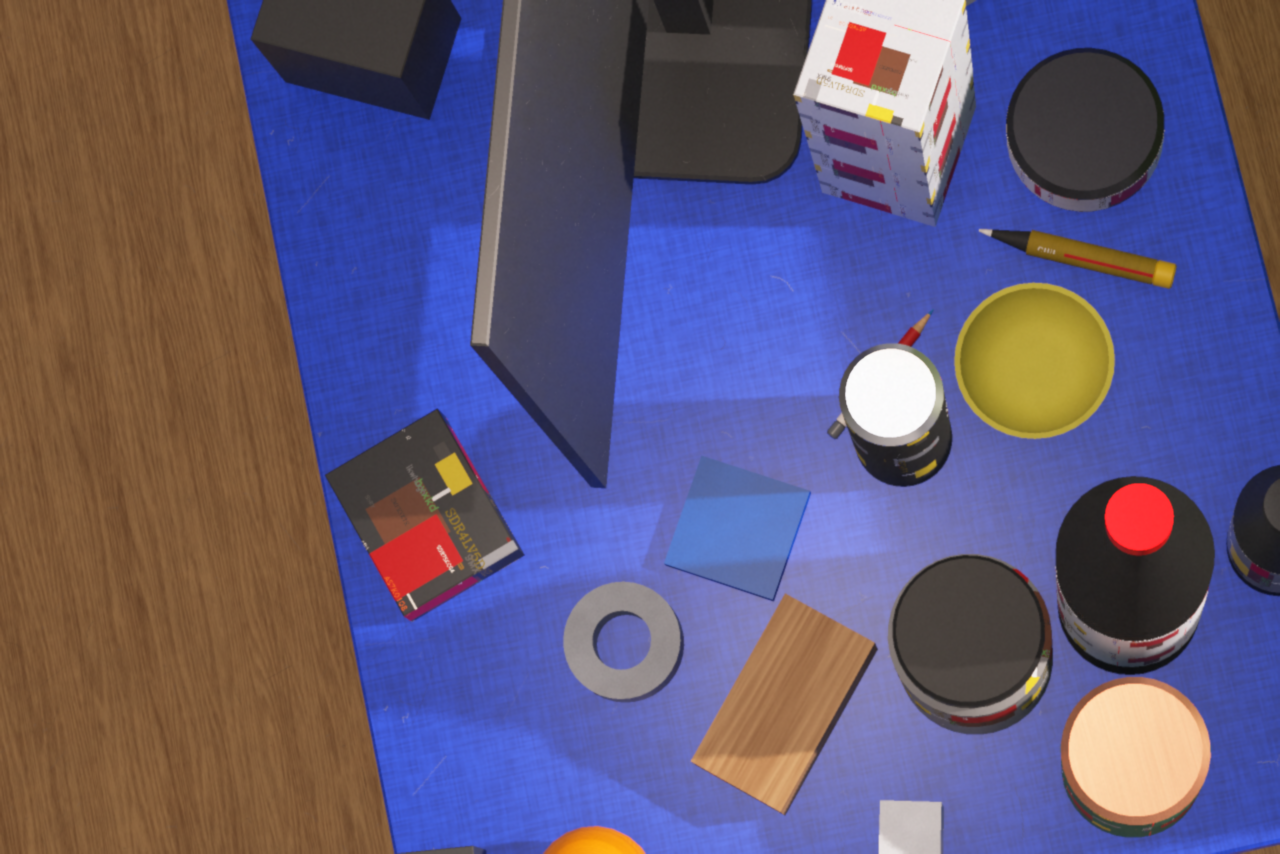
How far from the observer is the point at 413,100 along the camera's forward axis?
1.865 meters

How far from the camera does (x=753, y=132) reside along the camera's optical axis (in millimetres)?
1868

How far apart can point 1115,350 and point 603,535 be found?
29.6 cm

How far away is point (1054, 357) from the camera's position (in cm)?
183.0

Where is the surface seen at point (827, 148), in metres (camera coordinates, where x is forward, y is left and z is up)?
(1.762, -0.098, 0.145)

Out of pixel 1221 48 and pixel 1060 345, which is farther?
pixel 1221 48

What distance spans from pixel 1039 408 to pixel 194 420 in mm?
1189

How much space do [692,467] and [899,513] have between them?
116 millimetres

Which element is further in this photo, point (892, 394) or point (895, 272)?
point (895, 272)

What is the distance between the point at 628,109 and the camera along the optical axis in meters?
1.771

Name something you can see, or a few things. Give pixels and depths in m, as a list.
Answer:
- bowl [1034,360]: 1.831 m
- can [896,414]: 1.703 m

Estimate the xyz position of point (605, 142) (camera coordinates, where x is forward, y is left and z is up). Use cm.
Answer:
(170.1, 1.7, 14.3)

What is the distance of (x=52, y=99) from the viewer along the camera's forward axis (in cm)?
292.5

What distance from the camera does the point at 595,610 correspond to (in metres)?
1.821

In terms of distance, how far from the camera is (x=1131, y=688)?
5.536ft

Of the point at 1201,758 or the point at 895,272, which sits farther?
the point at 895,272

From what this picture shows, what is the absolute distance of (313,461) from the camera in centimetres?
283.7

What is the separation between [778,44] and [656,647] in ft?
1.126
